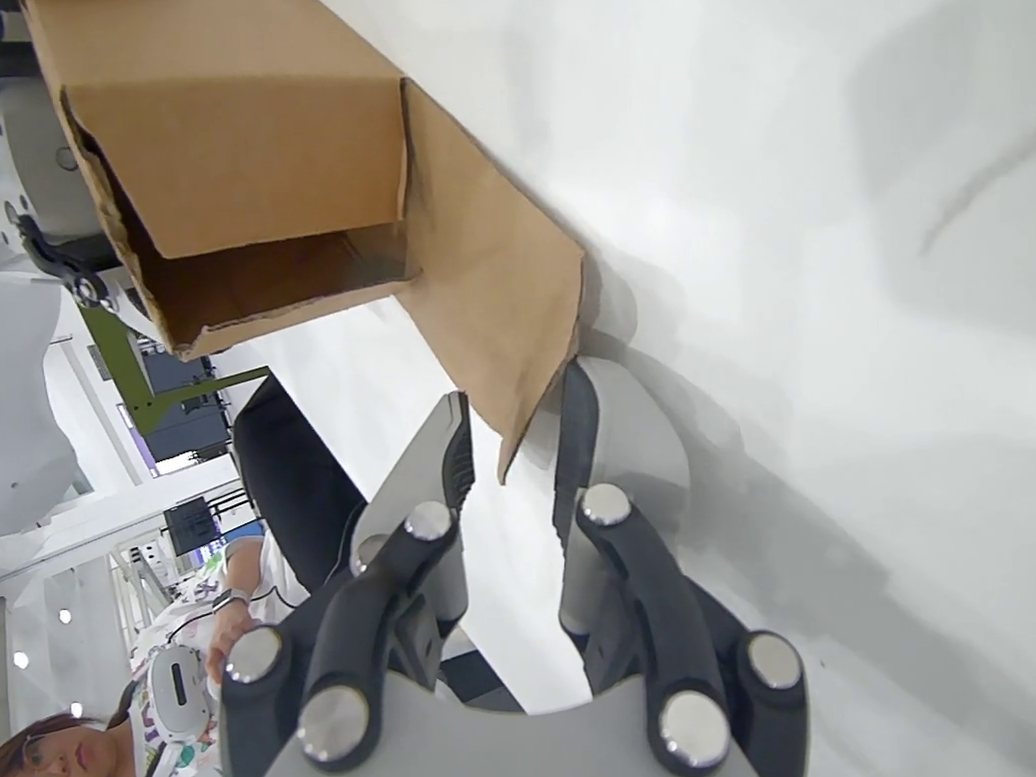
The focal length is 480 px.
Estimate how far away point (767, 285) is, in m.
0.076
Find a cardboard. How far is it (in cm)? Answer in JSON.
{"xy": [271, 179], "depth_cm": 12.1}
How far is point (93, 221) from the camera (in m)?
0.165
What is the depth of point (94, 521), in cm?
480.3
